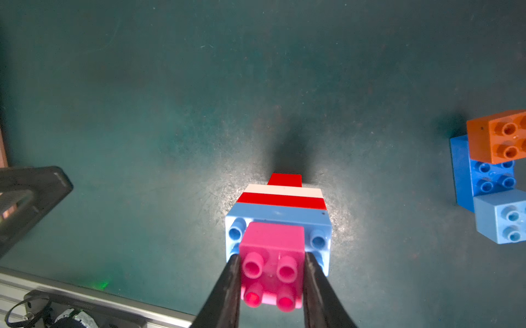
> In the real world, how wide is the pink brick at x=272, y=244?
2.7 cm
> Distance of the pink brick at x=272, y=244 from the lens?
8.5 cm
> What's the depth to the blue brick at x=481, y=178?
15.9 cm
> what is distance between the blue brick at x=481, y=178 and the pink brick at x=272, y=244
19.9 cm
